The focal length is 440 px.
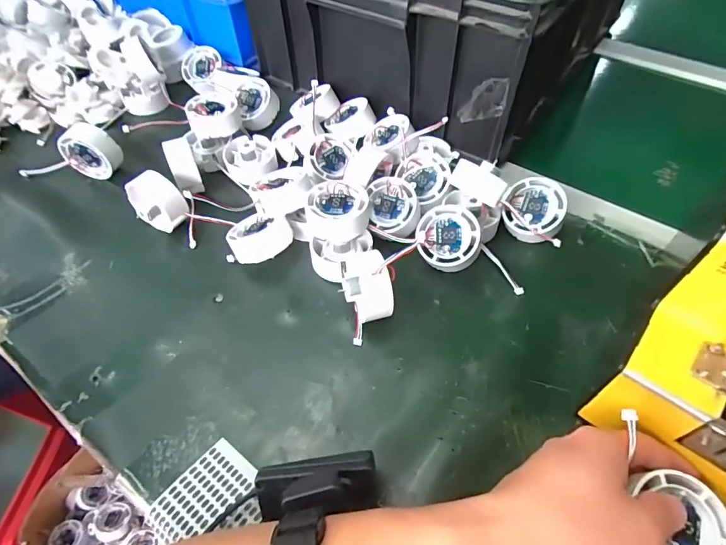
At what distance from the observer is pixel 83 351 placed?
355mm

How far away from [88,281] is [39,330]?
57 mm

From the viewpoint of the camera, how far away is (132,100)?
21.58 inches

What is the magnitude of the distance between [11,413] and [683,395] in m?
1.377

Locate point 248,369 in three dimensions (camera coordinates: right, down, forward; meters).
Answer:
(-0.089, 0.075, 0.339)

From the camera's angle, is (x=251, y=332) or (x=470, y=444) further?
(x=251, y=332)

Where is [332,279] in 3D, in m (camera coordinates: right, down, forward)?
(-0.027, 0.006, 0.379)

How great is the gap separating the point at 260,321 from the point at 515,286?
0.217 m

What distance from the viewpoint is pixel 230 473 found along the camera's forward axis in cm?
29.2

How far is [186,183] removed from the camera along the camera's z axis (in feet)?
1.422

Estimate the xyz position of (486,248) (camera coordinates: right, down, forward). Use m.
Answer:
(0.111, -0.022, 0.397)

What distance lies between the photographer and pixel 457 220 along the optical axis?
380mm

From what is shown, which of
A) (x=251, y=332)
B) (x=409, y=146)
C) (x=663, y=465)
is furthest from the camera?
(x=409, y=146)

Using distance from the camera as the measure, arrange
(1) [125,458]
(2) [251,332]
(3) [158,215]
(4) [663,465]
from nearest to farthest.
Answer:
1. (4) [663,465]
2. (1) [125,458]
3. (2) [251,332]
4. (3) [158,215]

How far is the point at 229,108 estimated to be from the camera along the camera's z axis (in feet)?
1.542

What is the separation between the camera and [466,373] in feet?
1.071

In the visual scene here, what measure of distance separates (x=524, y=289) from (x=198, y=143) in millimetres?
371

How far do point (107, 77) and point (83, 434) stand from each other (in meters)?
0.446

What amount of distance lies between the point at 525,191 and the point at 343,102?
235mm

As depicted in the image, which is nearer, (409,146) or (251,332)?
(251,332)

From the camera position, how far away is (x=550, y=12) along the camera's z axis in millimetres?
360

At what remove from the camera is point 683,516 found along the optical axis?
234 mm

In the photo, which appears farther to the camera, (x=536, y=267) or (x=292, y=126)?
(x=292, y=126)
